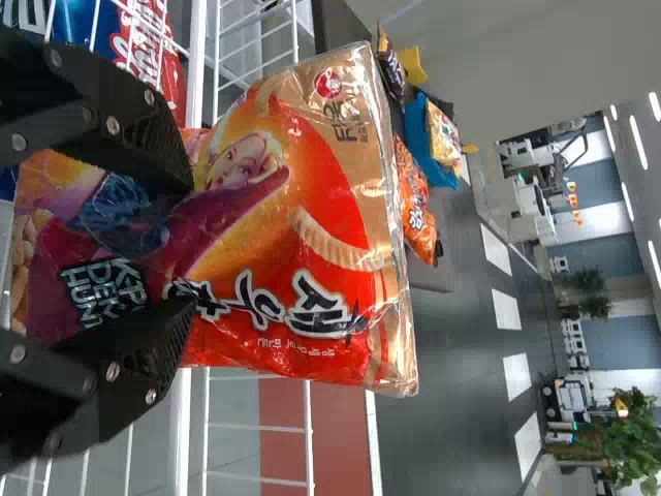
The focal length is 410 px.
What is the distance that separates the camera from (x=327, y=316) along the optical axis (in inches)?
6.24

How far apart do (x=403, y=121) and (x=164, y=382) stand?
124.9cm

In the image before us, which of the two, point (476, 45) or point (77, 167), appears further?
point (476, 45)

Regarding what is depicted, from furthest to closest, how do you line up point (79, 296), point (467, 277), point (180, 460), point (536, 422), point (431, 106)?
point (536, 422)
point (467, 277)
point (431, 106)
point (180, 460)
point (79, 296)

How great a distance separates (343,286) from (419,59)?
152.6 cm

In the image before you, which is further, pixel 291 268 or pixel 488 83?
pixel 488 83

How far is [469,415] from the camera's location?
3667 millimetres

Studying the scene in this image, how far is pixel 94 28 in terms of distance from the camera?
11.19 inches

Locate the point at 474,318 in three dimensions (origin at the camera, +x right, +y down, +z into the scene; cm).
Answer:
(153.2, 80.6, 446.5)

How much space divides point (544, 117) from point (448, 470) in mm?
2614

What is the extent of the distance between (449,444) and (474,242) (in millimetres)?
2726

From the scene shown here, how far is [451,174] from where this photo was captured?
138.0 centimetres

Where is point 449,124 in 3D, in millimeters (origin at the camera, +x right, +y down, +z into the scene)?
(370, -392, 1312)

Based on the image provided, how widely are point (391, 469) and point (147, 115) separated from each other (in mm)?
2668

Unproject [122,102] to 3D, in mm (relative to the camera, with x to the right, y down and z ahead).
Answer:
(-66, -44, 125)

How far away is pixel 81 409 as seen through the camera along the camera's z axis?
105 mm

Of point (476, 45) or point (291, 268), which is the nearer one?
point (291, 268)

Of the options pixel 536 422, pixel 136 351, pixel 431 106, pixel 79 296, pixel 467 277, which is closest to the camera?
pixel 136 351

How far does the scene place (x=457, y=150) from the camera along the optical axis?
1302 mm

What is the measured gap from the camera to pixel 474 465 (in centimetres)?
352.0

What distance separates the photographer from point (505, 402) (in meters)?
4.776

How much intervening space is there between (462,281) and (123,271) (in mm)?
4503

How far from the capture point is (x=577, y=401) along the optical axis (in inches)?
267.00
